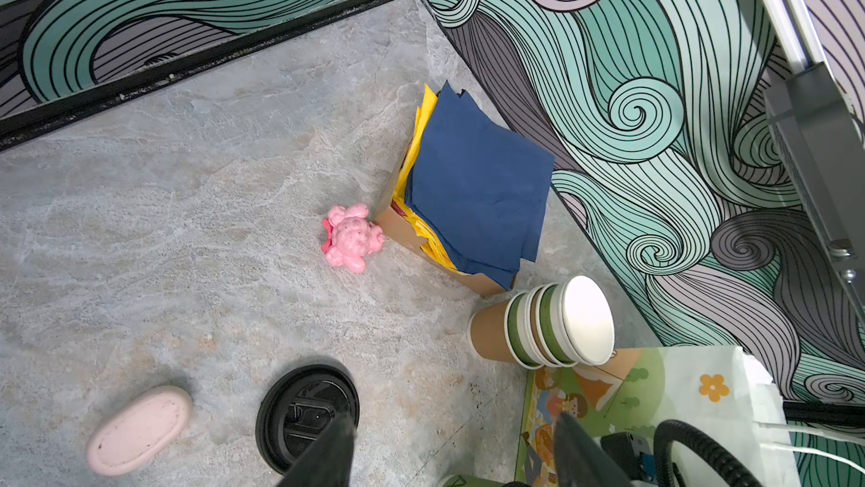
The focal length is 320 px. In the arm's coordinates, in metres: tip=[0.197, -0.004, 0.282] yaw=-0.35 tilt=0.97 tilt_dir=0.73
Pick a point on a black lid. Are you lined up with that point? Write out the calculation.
Black lid: at (315, 394)
Going straight down, the gripper lands at: (287, 390)
Error right in the picture ~ 0.025 m
Error up in the picture ~ -0.004 m
Picture right, in the arm's axes = (cos(yaw), sin(yaw)) = (cos(-0.35), sin(-0.35)) = (0.939, -0.343)
Picture up, in the arm's axes = (-sin(yaw), cos(yaw)) = (0.343, 0.939)
Move = error right * picture right + error up * picture up = 0.025 * (0.939, -0.343) + (-0.004) * (0.343, 0.939) = (0.022, -0.012) m
Target = tip + move = (0.197, -0.004) + (0.022, -0.012) = (0.219, -0.016) m
Length of the move = sqrt(0.022**2 + (-0.012)**2) = 0.025 m
Lined up (within 0.02 m)? 0.025 >= 0.02, so no
